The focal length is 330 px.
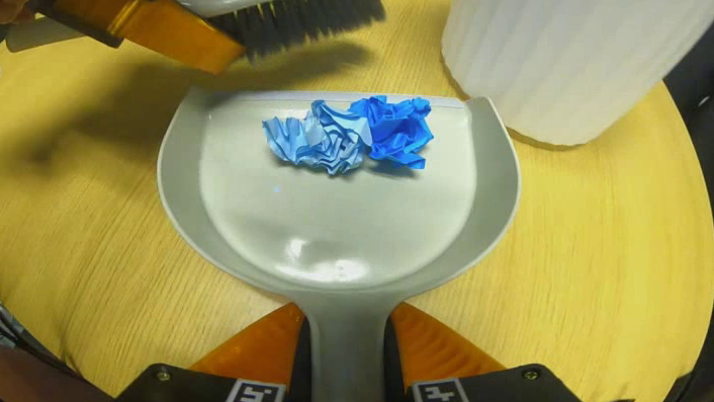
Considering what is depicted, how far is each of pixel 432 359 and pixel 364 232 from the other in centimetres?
9.7

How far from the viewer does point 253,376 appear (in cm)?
8.6

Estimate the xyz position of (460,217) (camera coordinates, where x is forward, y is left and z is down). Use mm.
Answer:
(187, -62, 12)

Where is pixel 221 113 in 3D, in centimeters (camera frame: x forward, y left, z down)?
(20.0, 9.3, -6.6)

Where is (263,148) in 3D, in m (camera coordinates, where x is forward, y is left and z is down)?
(0.197, 0.060, -0.037)

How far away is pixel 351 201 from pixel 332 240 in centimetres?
2.9

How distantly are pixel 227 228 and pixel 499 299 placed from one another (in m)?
0.171

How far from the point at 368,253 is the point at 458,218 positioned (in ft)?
0.193

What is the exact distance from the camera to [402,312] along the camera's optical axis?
0.431 ft

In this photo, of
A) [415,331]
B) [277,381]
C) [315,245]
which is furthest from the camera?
[315,245]

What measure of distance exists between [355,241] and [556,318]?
155 mm

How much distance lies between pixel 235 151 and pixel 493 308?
198 millimetres

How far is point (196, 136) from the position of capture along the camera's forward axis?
18.4 cm

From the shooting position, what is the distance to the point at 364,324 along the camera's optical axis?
122mm

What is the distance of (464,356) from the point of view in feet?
0.318

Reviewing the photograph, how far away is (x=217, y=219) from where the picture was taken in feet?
0.569

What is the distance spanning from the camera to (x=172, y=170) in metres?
0.156

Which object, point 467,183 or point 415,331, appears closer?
point 415,331

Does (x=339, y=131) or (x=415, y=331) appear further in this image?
(x=339, y=131)

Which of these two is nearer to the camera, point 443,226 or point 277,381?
point 277,381

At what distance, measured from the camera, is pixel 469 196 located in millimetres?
193

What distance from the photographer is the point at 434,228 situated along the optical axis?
0.604 ft

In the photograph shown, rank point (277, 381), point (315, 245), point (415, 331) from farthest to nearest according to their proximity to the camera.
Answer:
point (315, 245) → point (415, 331) → point (277, 381)
